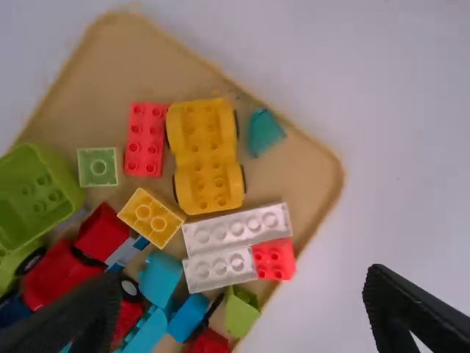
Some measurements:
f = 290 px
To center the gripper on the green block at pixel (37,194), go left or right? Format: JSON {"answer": "left"}
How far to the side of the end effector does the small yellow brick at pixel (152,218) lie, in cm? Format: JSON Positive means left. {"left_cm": 7.9}
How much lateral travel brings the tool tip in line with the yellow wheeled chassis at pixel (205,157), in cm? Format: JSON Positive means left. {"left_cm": 3.2}
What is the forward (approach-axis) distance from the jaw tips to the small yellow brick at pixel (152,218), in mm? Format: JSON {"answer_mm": 142}
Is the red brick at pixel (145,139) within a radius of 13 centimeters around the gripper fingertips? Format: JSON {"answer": false}
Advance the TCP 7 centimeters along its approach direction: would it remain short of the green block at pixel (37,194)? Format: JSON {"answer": true}
